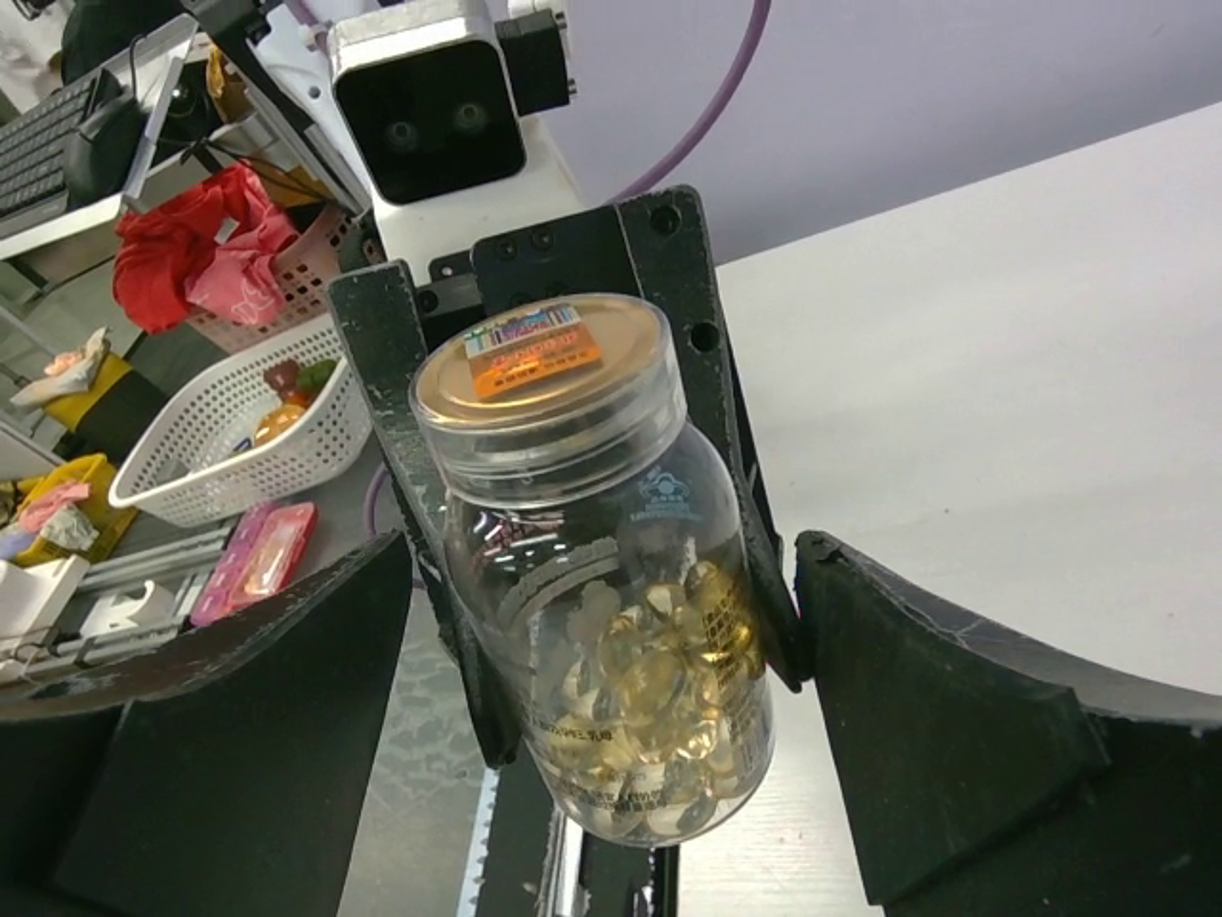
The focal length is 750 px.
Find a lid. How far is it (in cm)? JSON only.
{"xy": [554, 400], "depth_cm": 9.3}
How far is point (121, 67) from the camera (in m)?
0.678
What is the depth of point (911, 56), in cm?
64.4
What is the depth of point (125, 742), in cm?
6.2
